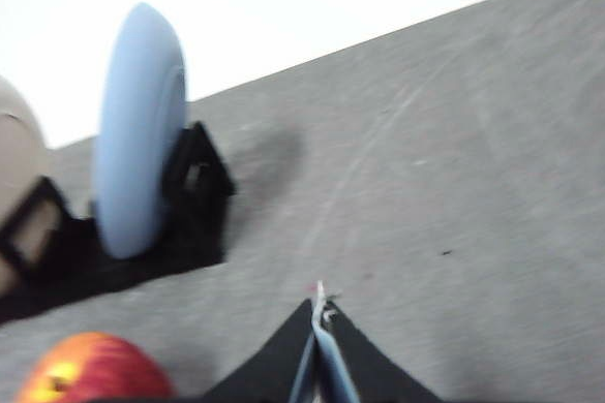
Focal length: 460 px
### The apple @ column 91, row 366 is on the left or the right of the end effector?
Left.

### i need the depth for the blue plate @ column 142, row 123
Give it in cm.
29.5cm.

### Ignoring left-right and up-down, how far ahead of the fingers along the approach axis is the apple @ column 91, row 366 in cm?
7.2cm.

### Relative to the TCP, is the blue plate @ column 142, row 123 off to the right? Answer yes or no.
No.

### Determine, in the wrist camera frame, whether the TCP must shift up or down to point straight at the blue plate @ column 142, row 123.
Up.

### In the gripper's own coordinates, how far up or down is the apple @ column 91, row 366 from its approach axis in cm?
Down: 7.6cm.

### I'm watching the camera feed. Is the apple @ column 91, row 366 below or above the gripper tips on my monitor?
Below.

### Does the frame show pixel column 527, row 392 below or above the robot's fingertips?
Below.

